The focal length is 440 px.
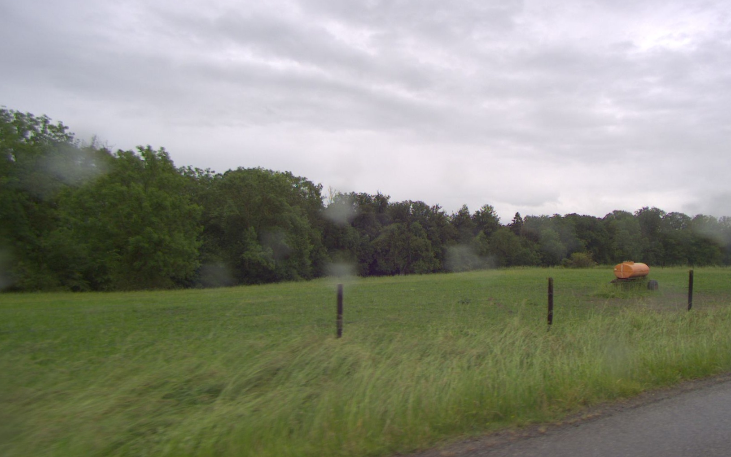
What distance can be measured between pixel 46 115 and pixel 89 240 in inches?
1044

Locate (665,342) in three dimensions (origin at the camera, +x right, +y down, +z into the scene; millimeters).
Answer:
(4350, 1585, 6093)

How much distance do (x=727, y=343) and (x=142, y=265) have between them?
41933 millimetres

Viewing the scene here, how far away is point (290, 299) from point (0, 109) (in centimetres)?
5745

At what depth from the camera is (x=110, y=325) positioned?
1165 centimetres

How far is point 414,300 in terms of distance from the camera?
16.4 m

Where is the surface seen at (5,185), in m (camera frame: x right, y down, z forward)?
(-31.88, -3.67, 41.54)

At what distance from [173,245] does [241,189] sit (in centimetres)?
3211

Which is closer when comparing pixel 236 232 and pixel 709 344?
pixel 709 344

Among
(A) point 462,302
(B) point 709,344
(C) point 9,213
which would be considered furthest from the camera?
(C) point 9,213

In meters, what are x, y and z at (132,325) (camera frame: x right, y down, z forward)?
(-5.90, 2.38, 11.62)

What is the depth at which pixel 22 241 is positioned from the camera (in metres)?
44.7

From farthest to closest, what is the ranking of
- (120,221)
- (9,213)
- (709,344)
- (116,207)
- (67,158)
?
(67,158)
(9,213)
(120,221)
(116,207)
(709,344)

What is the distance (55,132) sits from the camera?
188 feet

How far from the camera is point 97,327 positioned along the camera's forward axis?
11.3m

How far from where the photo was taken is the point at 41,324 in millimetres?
11716

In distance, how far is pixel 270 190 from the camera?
69.8m

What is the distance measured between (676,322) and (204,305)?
14.2 meters

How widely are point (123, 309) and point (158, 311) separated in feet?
5.27

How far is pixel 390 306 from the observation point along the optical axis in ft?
48.9

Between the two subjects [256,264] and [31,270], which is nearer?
[31,270]

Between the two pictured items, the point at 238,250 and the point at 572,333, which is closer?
the point at 572,333

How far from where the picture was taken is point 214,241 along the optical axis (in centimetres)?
6782
